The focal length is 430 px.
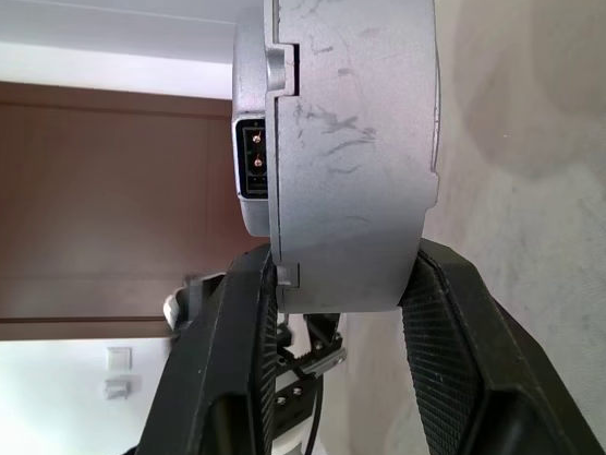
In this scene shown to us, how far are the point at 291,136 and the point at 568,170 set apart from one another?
0.14 meters

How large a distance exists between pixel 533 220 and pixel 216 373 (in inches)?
6.55

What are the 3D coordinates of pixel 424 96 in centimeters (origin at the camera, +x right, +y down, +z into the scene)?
(2.1, -2.2, 7.2)

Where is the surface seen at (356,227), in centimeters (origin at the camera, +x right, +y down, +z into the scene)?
(1.0, 0.0, 7.8)

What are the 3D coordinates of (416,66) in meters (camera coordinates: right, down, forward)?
(0.019, -0.028, 0.072)

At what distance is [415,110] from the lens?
0.237 ft

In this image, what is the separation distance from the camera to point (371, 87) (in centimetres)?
7.2

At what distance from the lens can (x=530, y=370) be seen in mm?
62

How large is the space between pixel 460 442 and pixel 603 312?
0.383 ft

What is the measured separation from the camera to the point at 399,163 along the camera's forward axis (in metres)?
0.07

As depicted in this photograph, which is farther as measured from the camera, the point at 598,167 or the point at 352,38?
the point at 598,167

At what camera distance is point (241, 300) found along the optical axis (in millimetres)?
72

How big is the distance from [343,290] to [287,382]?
135mm

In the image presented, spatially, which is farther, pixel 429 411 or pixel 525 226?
pixel 525 226

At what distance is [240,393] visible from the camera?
0.196 feet

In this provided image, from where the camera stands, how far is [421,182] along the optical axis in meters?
0.07

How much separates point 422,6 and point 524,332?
57 mm

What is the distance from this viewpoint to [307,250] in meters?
0.08

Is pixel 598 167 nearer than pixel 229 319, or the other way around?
pixel 229 319

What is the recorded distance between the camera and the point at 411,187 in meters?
0.07
